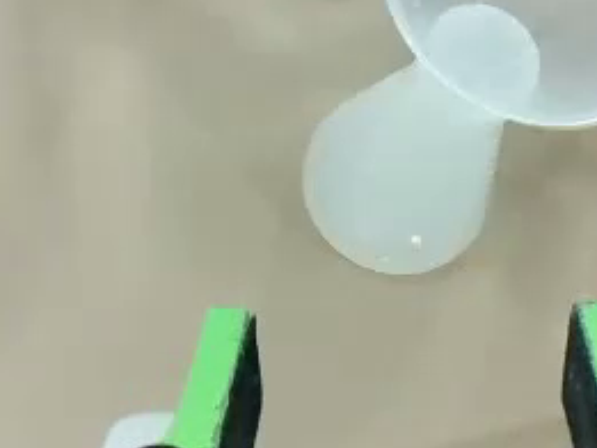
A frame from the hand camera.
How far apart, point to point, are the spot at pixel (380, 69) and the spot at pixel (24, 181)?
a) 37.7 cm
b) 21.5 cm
b
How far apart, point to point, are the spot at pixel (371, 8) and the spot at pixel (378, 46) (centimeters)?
2.7 cm
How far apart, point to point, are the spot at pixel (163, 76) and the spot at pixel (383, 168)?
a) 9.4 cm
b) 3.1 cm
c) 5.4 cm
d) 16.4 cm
d
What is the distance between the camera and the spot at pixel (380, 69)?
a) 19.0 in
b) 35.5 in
a
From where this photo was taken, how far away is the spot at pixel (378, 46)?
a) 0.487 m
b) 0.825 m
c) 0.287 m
a
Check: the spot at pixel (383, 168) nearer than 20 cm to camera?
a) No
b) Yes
a
